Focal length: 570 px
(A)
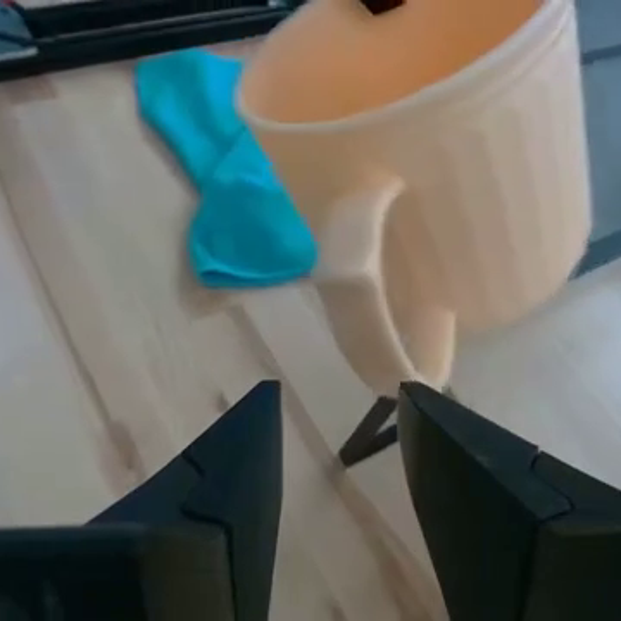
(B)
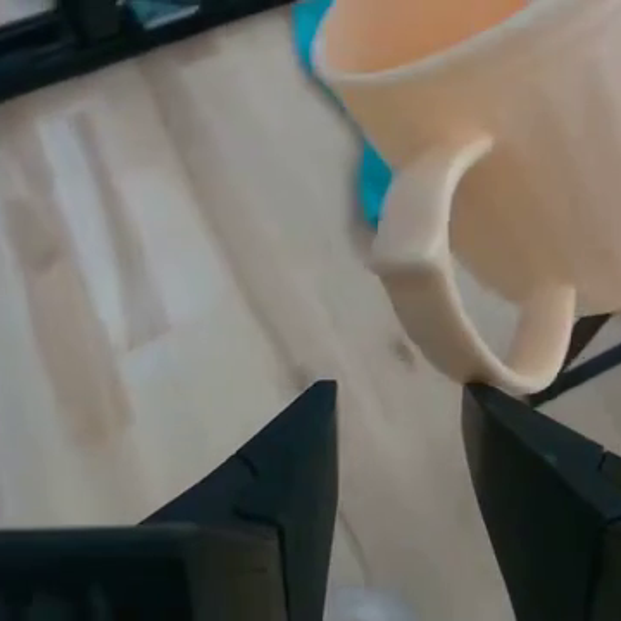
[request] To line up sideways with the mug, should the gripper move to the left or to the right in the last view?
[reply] Right
